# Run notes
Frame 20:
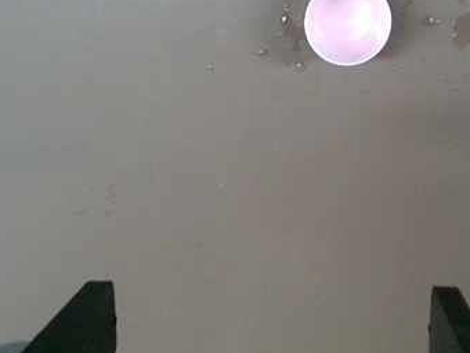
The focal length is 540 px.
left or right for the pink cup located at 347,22 right
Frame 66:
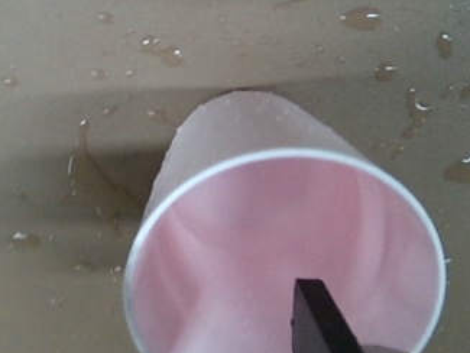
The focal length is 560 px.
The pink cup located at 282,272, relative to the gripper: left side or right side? right
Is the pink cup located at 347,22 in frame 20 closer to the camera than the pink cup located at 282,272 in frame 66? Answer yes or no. no
